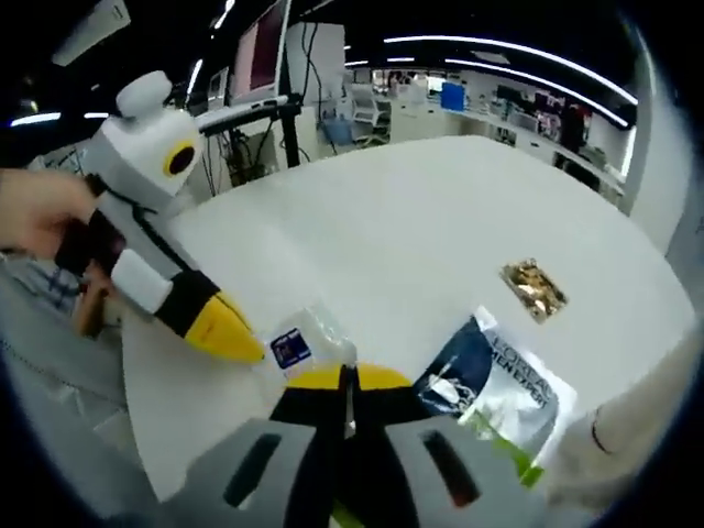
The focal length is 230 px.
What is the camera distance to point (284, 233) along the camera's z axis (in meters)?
0.230

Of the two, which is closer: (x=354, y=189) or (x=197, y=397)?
(x=197, y=397)

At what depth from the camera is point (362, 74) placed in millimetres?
3897

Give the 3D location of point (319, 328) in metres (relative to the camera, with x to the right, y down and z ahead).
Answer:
(-0.020, 0.043, 0.146)

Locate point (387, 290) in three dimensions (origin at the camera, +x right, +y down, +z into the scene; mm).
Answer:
(28, 21, 171)

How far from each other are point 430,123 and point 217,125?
2.406 meters

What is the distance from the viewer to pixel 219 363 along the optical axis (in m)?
0.125

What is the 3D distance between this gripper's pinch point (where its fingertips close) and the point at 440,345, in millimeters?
48

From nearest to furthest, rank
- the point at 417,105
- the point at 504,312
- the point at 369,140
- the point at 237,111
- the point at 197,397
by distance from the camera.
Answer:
1. the point at 197,397
2. the point at 504,312
3. the point at 237,111
4. the point at 417,105
5. the point at 369,140

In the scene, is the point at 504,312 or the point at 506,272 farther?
the point at 506,272

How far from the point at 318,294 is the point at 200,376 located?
107mm

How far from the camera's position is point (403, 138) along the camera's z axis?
2403mm

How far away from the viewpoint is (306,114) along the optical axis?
5.021ft

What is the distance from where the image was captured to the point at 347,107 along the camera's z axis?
9.356ft

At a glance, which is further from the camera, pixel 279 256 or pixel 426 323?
pixel 279 256

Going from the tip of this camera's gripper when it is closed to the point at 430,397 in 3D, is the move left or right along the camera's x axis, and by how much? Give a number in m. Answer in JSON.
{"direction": "right", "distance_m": 0.033}

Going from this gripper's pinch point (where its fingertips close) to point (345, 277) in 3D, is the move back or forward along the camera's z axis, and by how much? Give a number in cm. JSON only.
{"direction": "forward", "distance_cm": 5.5}

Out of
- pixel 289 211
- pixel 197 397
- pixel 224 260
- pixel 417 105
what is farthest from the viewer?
pixel 417 105

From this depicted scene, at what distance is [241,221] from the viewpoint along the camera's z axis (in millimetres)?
253

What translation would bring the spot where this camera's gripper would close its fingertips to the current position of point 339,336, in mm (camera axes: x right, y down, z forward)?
(-18, -8, 15)

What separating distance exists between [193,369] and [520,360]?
0.737 ft

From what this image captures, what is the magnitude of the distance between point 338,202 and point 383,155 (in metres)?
0.222

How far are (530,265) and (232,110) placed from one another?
1.673 ft

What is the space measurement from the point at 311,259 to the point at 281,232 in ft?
0.187

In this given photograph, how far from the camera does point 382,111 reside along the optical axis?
2630 mm

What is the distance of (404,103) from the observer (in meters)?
2.153

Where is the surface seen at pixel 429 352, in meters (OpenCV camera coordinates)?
(0.050, 0.057, 0.132)
